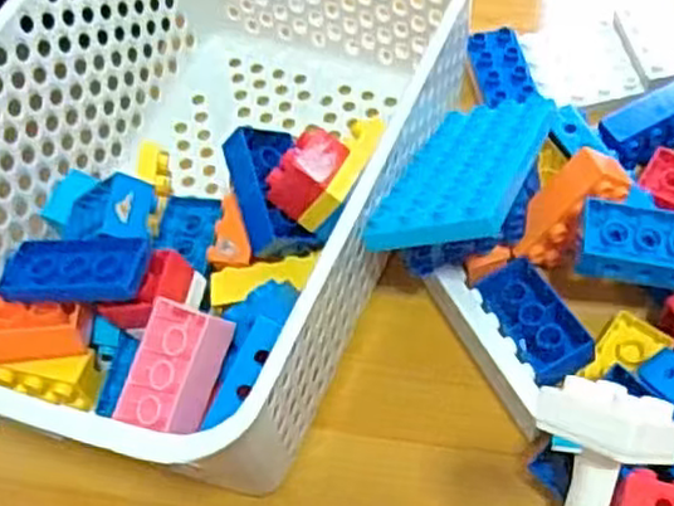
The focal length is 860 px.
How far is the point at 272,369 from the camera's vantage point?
0.320 m

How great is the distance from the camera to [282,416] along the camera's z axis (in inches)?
14.37

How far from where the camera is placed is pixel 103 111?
513 mm

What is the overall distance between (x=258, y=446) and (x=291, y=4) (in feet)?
0.970

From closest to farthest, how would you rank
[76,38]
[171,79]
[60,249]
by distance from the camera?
[60,249] → [76,38] → [171,79]

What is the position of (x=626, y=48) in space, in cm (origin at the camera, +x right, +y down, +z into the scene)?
(17.6, -12.4, 51.1)

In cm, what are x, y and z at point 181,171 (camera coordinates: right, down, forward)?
(-8.9, -4.6, 52.8)

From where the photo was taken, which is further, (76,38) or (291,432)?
(76,38)

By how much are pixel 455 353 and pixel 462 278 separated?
0.042 m

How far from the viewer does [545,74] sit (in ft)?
1.667

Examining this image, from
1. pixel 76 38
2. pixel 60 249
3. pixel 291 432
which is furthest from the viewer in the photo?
pixel 76 38

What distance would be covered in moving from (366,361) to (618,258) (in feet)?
0.450

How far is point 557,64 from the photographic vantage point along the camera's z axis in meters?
0.515

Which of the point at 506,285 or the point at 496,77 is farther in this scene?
the point at 496,77

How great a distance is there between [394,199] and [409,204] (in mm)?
13

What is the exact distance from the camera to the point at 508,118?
44.7cm

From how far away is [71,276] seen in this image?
42.1 cm

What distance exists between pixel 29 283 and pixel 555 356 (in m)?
0.249

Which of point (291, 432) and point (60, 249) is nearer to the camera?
point (291, 432)

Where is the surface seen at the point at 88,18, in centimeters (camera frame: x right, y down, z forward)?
(-12.9, -12.3, 49.2)

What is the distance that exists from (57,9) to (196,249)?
0.138 m

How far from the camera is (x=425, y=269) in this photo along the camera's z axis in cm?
41.6

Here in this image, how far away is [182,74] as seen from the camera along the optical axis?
56.5cm
